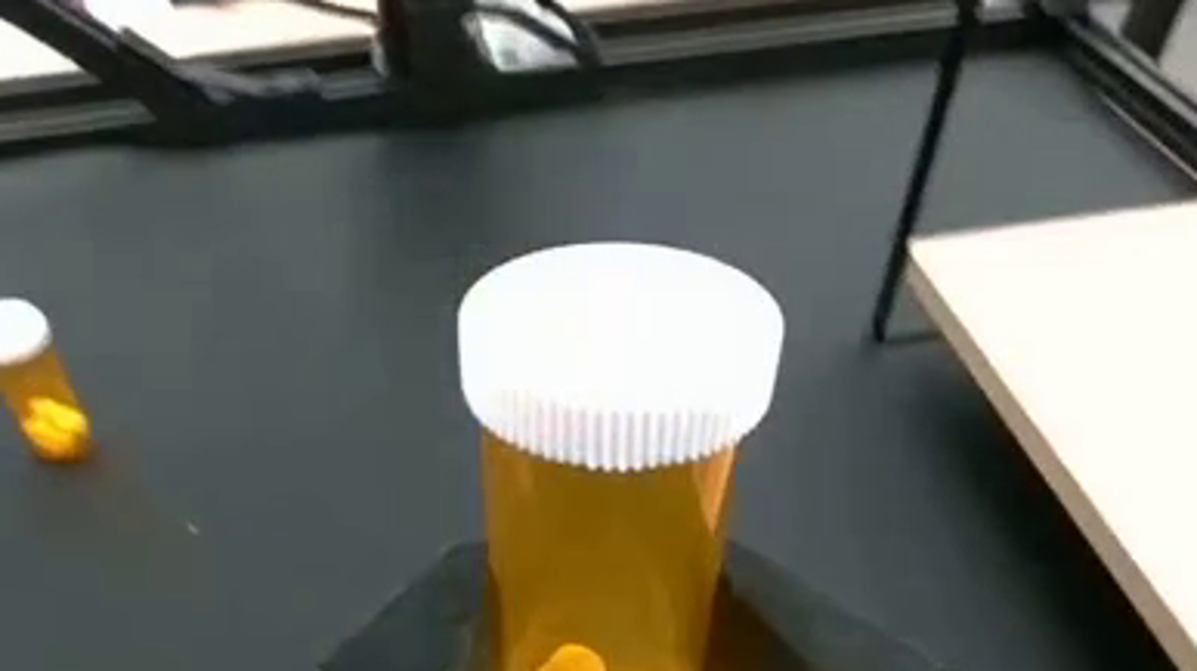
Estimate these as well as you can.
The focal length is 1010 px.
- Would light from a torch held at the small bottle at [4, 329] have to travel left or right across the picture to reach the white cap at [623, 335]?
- Right
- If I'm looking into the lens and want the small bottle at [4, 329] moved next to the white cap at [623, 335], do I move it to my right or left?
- Left
